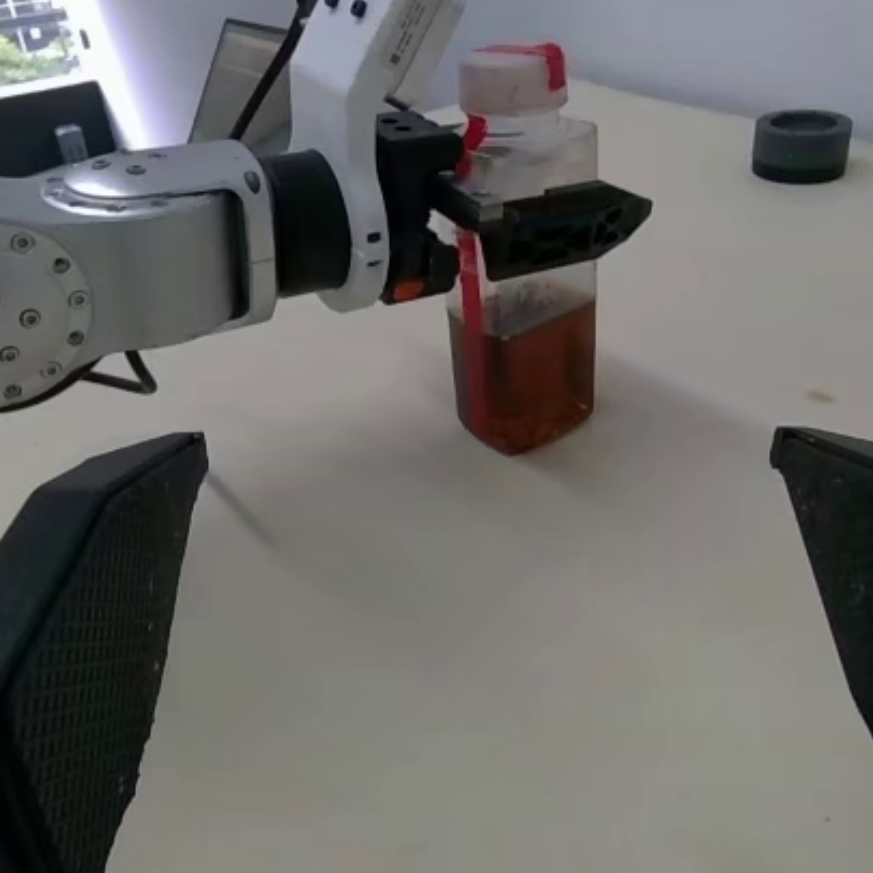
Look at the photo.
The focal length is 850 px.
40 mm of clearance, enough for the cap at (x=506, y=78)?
yes

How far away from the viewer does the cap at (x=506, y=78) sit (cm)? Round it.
~29 cm

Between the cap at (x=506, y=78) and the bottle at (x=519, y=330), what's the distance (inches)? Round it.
~4 in

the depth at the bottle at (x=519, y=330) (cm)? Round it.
~33 cm

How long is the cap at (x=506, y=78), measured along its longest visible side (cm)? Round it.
~4 cm

